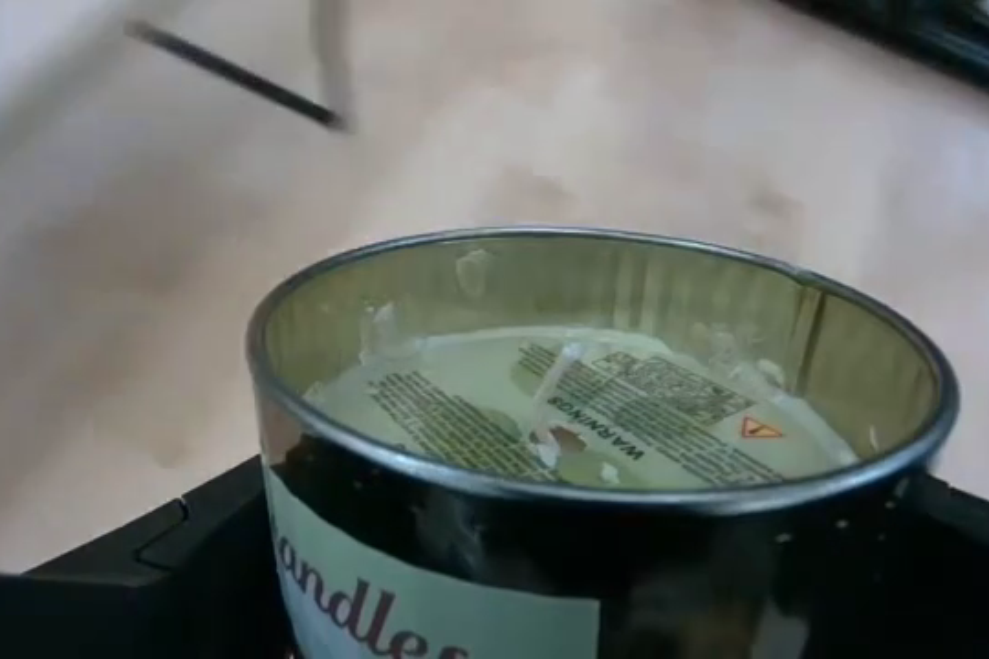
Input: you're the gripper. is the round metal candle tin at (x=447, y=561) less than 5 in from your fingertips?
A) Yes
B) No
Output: A
